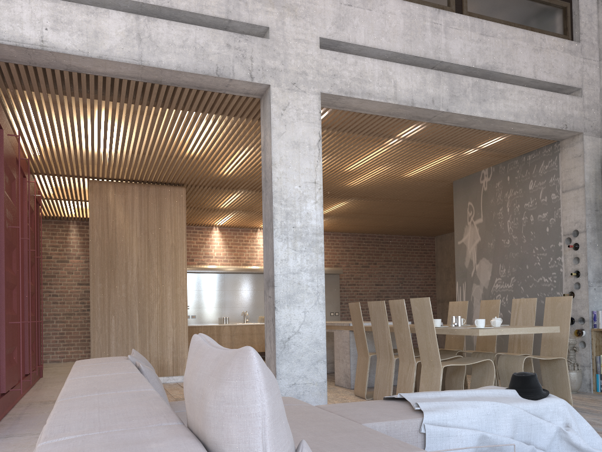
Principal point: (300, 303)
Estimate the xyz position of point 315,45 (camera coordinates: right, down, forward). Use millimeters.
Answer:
(143, -2571, 5128)

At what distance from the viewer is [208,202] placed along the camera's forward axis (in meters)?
9.94

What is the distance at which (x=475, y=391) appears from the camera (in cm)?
340

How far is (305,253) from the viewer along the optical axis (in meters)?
5.03

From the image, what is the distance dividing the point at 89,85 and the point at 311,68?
87.8 inches

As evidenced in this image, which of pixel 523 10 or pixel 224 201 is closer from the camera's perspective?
pixel 523 10

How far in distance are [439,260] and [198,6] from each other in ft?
37.5

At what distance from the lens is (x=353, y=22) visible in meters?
5.30

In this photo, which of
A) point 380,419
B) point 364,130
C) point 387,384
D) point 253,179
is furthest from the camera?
point 253,179

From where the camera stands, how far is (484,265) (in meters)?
8.13

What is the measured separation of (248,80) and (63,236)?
8142mm

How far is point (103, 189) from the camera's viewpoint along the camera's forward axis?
8028mm

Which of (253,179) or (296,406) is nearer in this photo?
(296,406)

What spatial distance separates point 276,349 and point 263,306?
7812 millimetres

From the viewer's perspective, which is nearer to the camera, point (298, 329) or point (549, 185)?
point (298, 329)

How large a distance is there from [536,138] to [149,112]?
4787 mm

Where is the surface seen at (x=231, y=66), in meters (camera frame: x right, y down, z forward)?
(-0.65, -2.21, 4.80)

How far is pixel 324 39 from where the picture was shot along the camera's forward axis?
5193mm

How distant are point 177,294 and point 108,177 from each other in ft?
6.90

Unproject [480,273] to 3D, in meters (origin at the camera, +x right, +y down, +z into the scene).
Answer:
(2.85, -0.47, 8.22)

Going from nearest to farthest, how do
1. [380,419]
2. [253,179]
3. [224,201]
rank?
[380,419] < [253,179] < [224,201]

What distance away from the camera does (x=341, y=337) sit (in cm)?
737

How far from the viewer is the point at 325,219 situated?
11975 mm
